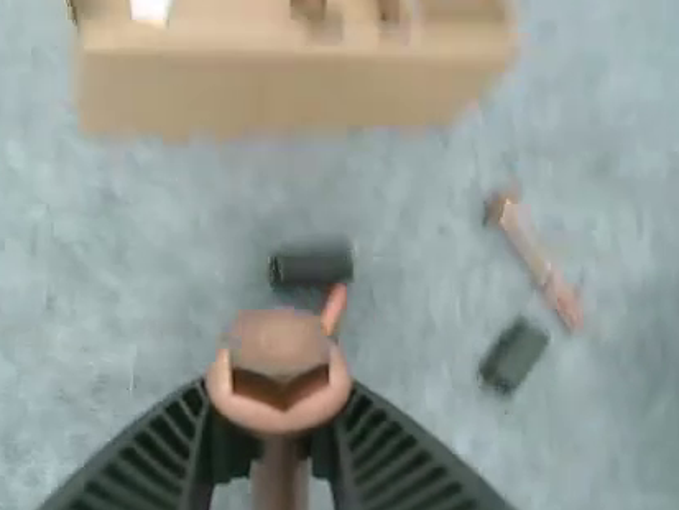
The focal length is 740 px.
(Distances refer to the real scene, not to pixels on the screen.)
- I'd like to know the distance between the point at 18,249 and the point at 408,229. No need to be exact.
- 18 cm
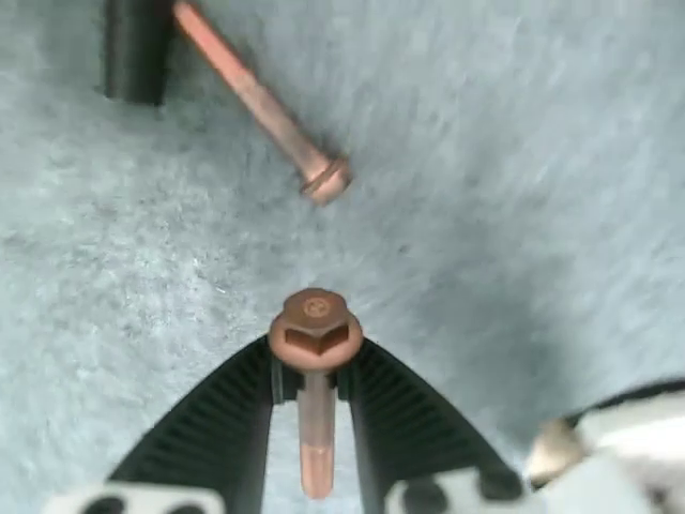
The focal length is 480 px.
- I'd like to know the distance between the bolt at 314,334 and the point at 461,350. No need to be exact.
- 12 cm
